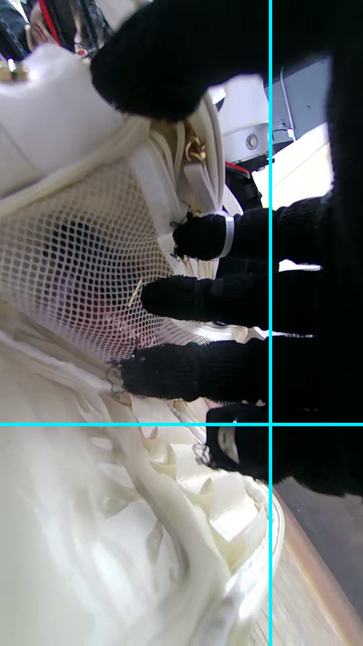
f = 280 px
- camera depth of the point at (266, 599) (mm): 220
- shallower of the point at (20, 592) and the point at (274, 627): point at (20, 592)
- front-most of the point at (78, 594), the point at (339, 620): point at (78, 594)
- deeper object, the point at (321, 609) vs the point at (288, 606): point at (321, 609)
